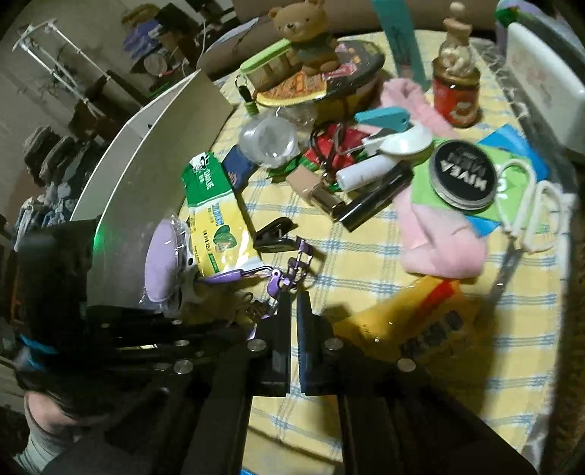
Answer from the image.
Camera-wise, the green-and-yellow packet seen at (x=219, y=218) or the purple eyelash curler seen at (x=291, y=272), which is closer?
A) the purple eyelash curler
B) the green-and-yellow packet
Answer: A
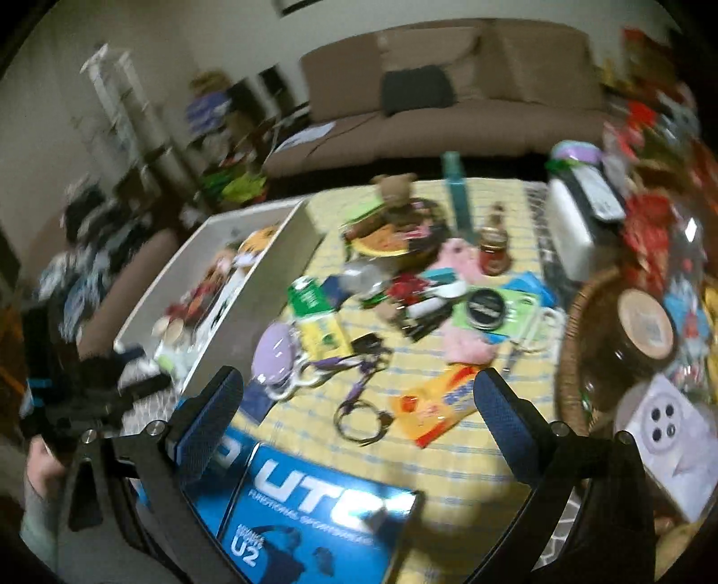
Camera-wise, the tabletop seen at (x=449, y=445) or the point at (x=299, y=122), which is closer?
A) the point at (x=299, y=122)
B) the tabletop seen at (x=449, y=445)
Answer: B
